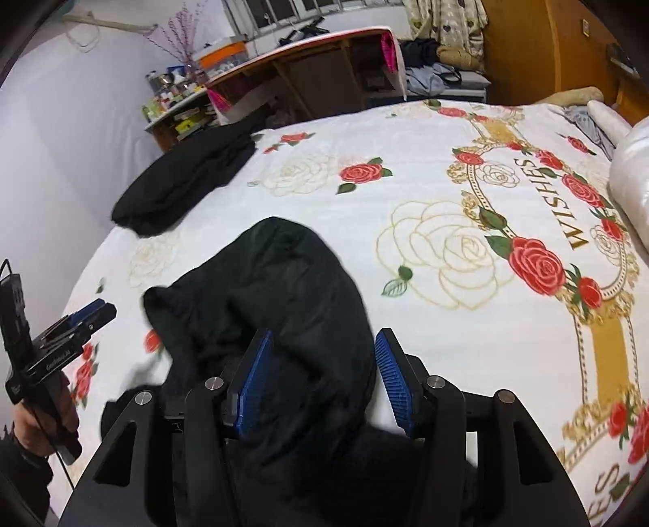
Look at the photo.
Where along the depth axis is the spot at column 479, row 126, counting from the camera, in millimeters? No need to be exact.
The camera is 487 millimeters from the spot at column 479, row 126.
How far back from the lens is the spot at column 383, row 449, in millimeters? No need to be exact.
Around 170 millimeters.
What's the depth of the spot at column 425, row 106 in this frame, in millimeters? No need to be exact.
I'd say 629 millimeters.
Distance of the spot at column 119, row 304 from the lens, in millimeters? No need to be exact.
Close to 414 millimeters.
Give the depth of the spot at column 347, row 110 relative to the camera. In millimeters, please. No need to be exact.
1140 millimeters.
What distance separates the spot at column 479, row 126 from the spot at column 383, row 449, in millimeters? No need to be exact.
About 728 millimeters apart.
